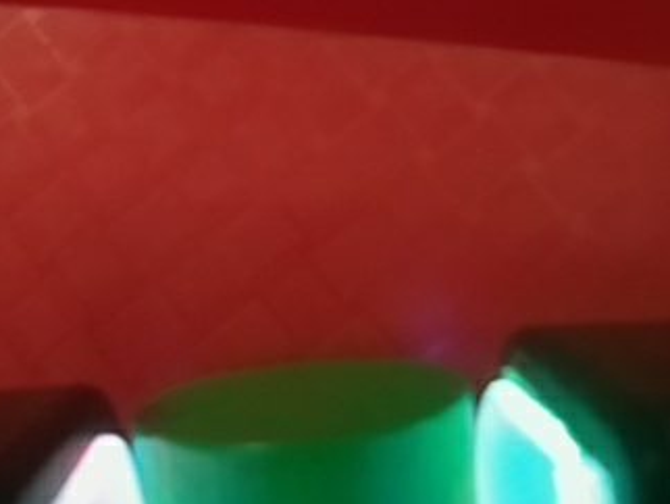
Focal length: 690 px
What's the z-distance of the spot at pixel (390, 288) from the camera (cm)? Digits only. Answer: 7.3
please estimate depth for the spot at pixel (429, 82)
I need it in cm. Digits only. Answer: 7.2
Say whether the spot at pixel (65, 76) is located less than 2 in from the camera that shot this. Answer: No.
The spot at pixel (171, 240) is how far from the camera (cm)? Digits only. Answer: 7.3
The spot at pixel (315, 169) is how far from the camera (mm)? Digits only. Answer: 72
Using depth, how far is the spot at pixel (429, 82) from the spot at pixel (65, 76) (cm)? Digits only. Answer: 4.0
